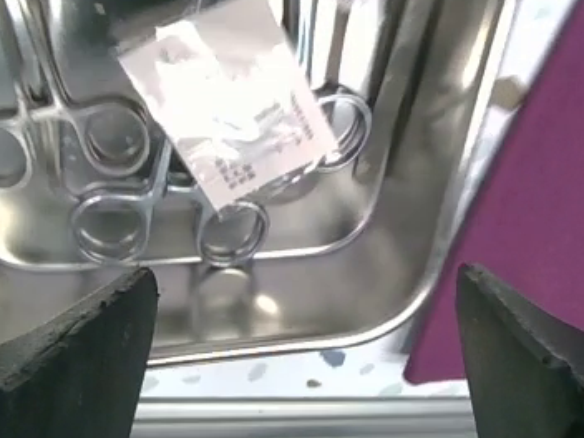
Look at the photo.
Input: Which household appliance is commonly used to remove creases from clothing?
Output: An iron
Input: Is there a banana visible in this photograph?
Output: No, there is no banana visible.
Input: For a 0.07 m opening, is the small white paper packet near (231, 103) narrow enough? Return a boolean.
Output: True
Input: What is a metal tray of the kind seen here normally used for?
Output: Holding and carrying items
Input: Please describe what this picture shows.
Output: A shiny metal tray holds several metal instruments with ring-shaped handles and a small packet, with a purple item to the right and dark gripper fingers at the lower corners.
